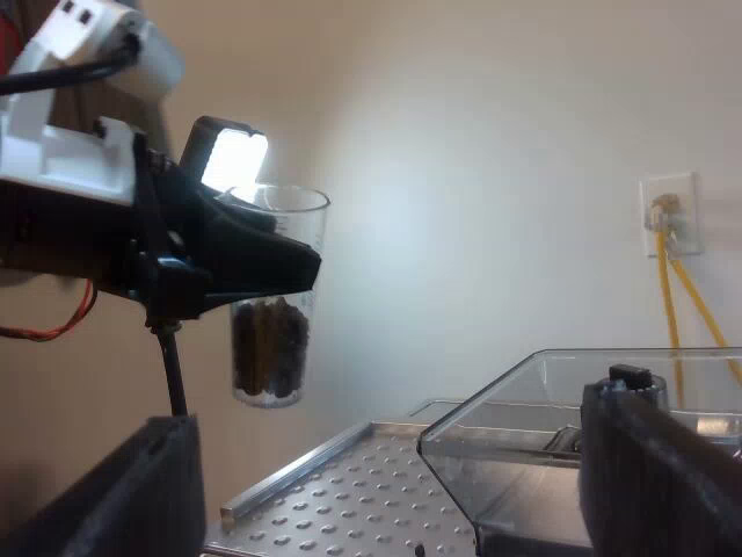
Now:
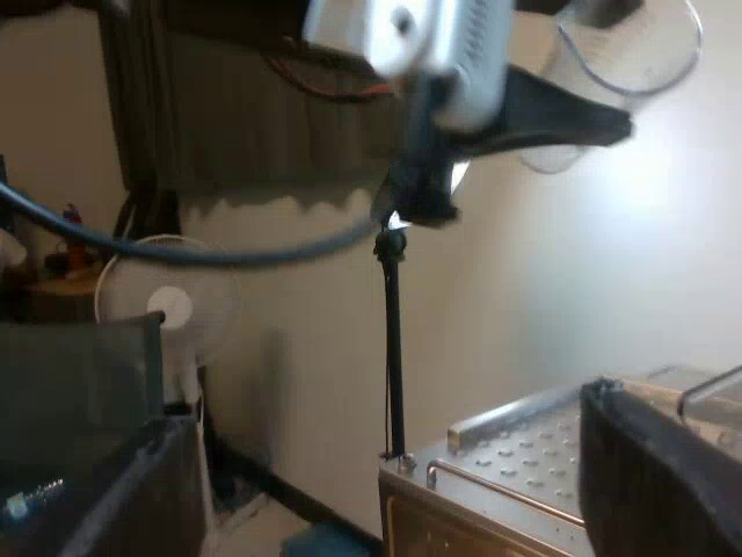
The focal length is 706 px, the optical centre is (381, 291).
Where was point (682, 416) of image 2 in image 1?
[420, 455]
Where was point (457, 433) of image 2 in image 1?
[230, 510]
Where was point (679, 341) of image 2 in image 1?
[450, 370]
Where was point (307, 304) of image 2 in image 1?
[80, 391]
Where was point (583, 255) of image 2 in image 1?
[355, 302]
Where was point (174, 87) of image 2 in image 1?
out of view
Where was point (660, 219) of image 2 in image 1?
[416, 261]
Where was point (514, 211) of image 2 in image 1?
hidden
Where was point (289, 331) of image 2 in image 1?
[62, 424]
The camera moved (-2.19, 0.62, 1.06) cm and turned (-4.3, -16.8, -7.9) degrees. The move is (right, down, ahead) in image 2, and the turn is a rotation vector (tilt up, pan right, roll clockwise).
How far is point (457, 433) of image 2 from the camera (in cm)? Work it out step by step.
In image 1: (230, 510)
Lens distortion: small
Without the rotation = (230, 510) rotated by (4.3, 16.8, 7.9) degrees = (416, 441)
Shift in x = 416 - 457 = -41 px
Pixels from centre = 416 - 381 = 35 px
Depth = (focal length * move right - pixels from centre * move ahead) / shift = (706 * (-2.19) - 35 * 1.06) / (-41) = (-1546.14 - 37.1) / (-41) = -1583.24 / (-41) = 38.6 cm
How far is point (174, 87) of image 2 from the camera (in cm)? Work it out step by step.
In image 1: out of view, so can't triangulate
Estimated depth: about 235.4 cm
